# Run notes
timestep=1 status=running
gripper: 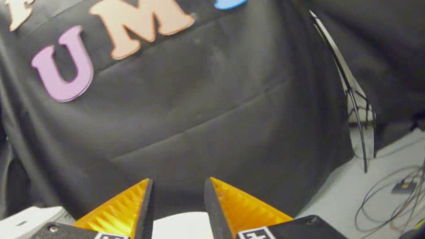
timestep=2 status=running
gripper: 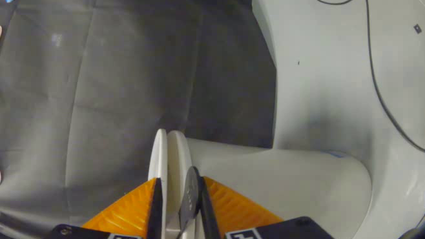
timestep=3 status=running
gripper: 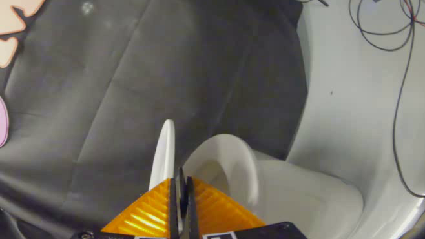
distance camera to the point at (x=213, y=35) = 53.2 centimetres
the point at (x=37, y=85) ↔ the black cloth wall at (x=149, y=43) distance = 36.5 centimetres
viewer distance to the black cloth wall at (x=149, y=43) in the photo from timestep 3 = 49.4 centimetres
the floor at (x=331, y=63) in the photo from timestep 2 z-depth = 36.4 centimetres
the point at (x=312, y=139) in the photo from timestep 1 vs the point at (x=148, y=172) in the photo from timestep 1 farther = The point at (x=312, y=139) in the photo from timestep 1
